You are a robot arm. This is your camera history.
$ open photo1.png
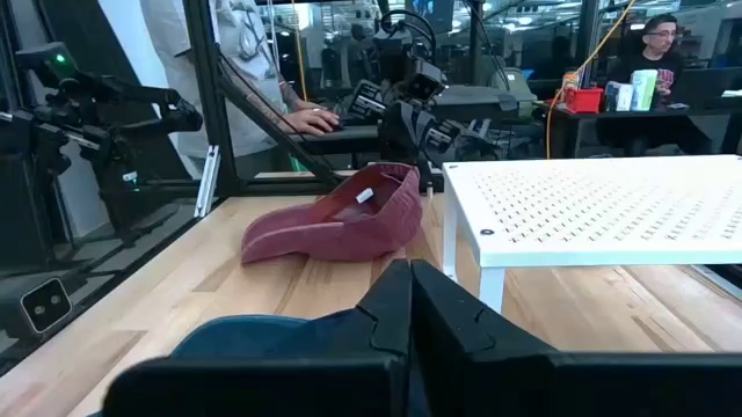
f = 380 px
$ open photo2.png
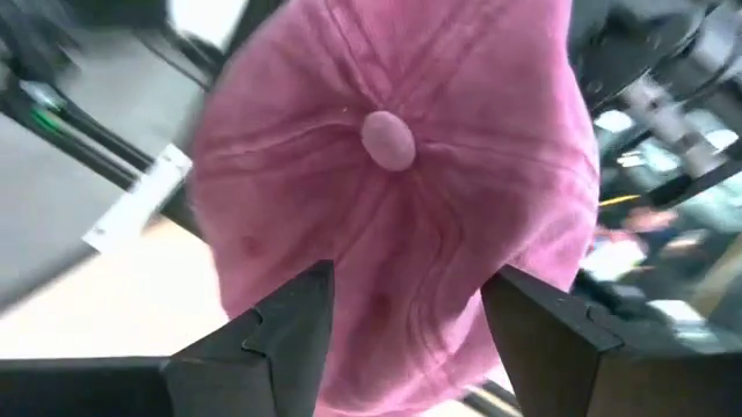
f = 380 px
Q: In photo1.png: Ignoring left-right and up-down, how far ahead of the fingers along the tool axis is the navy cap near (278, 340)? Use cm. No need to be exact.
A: Estimated 16 cm.
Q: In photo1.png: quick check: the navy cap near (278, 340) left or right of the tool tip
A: That's left.
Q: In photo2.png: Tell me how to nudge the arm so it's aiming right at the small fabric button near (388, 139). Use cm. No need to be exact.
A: Needs 1 cm to the left and 4 cm up to point at the small fabric button near (388, 139).
